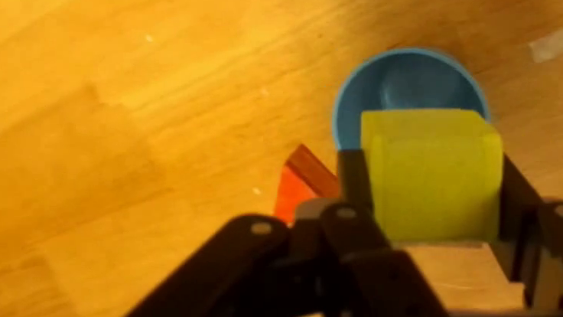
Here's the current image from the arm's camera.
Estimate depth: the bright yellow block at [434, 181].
about 0.143 metres

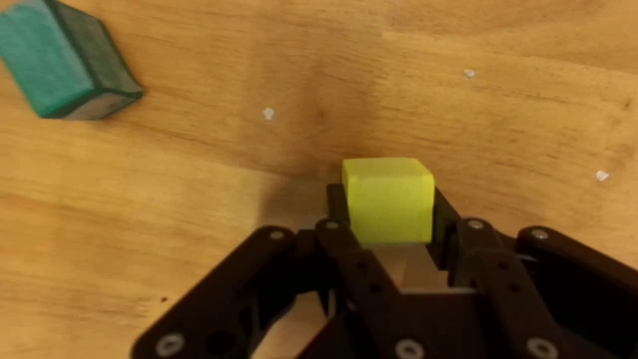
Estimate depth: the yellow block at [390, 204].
about 0.146 metres

